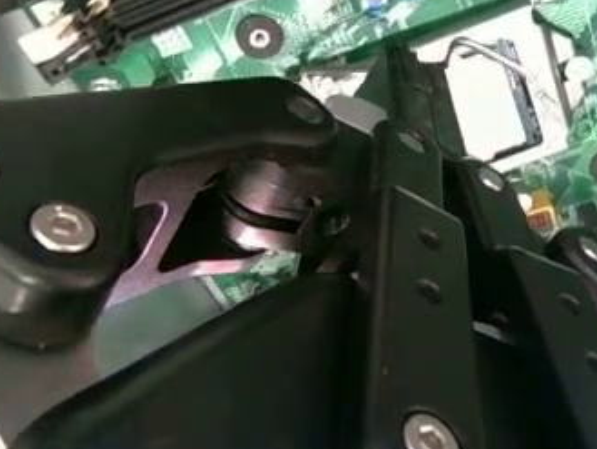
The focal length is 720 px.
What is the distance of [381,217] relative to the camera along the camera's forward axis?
96 millimetres

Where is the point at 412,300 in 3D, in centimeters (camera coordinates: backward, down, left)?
(-8.3, 0.9, -1.3)

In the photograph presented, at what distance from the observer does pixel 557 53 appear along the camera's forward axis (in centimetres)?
17.5

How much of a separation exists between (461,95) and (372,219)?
94 mm

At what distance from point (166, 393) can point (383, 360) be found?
0.021 m

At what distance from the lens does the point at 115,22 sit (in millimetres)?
168

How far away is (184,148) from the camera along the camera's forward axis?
0.096 m

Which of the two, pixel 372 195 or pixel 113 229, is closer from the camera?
pixel 113 229

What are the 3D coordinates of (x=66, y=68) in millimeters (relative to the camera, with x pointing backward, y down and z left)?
(-168, -36, 54)

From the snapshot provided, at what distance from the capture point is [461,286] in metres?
0.089

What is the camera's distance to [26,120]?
8.7 centimetres

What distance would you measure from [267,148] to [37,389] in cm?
4.7

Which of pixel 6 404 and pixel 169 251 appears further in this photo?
pixel 169 251

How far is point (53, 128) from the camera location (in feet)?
0.288

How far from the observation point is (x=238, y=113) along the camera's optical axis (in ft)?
0.352

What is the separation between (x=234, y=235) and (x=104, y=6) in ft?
0.263

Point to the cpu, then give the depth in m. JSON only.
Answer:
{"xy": [498, 97], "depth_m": 0.181}

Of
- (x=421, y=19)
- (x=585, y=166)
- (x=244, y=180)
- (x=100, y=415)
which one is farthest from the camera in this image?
(x=585, y=166)
